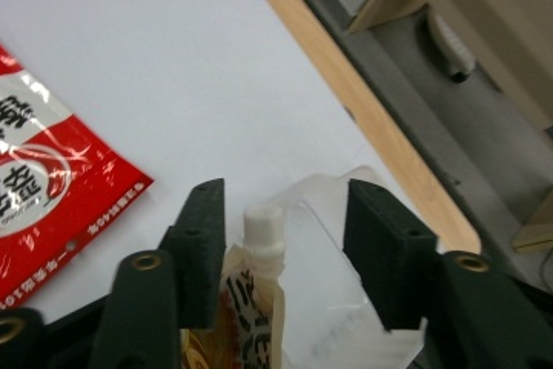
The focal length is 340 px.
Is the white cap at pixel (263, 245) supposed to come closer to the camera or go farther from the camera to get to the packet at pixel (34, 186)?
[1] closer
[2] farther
2
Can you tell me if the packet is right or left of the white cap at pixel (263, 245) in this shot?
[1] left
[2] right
1
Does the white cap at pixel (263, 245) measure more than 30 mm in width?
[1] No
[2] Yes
1
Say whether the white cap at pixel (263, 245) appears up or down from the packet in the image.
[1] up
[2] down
2
